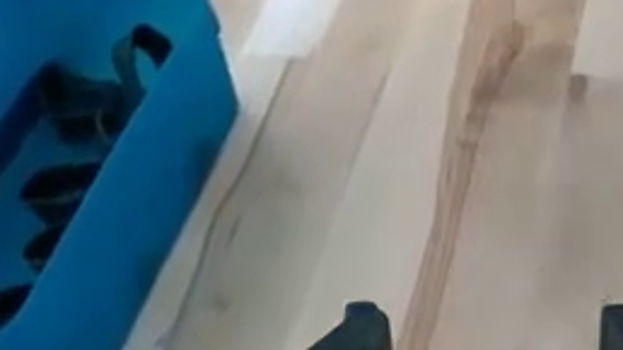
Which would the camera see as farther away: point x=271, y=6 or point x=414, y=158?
Point x=271, y=6, I'd say.
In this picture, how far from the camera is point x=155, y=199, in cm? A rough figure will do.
Close to 34 centimeters.
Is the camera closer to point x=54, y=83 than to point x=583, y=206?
No
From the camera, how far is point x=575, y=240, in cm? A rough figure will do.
That's 30 centimeters.
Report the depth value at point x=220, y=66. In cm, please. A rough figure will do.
38 centimeters from the camera.
